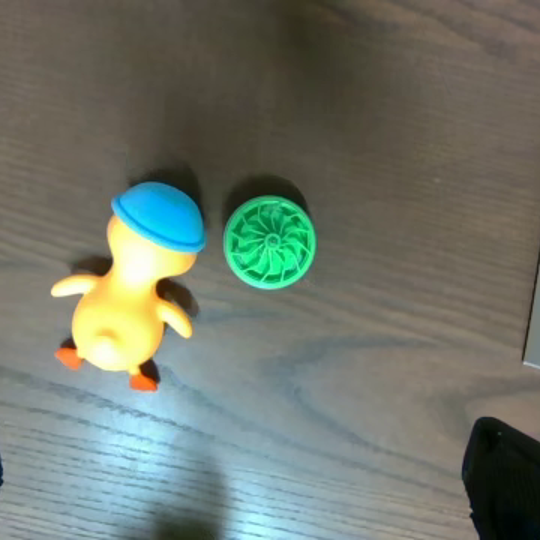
Aligning the TCP with the round green ribbed disc requires a shift to the right.
Measured from the fingertips, the small orange-yellow duck is 16.7 centimetres away.
Measured along the approach axis, the fingertips are short of the round green ribbed disc by 18.0 centimetres.
